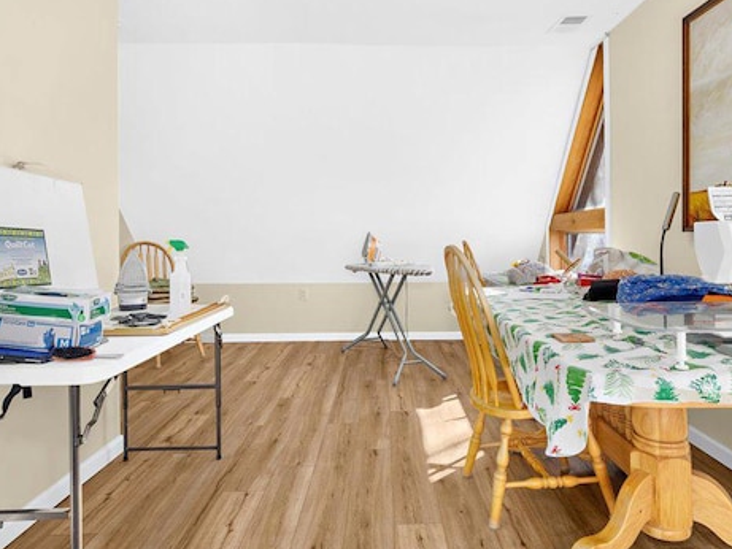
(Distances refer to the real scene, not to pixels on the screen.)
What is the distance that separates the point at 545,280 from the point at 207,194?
3156 millimetres

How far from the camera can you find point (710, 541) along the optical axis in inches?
61.3

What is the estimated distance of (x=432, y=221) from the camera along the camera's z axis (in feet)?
15.0

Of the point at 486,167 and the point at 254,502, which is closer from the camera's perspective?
the point at 254,502

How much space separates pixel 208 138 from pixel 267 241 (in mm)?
1046

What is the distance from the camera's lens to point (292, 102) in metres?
3.99

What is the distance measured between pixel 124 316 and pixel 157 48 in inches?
109

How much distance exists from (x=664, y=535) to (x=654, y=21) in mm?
2657

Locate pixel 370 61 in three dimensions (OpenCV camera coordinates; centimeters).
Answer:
(4, -165, 377)

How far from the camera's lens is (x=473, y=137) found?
4135 mm

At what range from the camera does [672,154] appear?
2504mm

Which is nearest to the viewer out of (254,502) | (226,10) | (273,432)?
(254,502)

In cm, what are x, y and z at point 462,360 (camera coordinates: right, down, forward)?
(80, 70, 403)

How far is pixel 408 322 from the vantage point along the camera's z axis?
4.86 m

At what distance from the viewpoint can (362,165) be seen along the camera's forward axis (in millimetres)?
4299

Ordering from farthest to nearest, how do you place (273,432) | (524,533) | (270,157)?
(270,157) → (273,432) → (524,533)

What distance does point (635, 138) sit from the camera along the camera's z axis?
9.44ft

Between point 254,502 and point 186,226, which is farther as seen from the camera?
point 186,226

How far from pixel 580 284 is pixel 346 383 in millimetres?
1855

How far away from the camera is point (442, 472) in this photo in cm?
213

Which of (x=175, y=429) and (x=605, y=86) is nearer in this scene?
(x=175, y=429)

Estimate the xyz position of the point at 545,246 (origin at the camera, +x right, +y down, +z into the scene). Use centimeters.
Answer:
(173, -27, 464)

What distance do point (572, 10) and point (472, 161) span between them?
150 cm
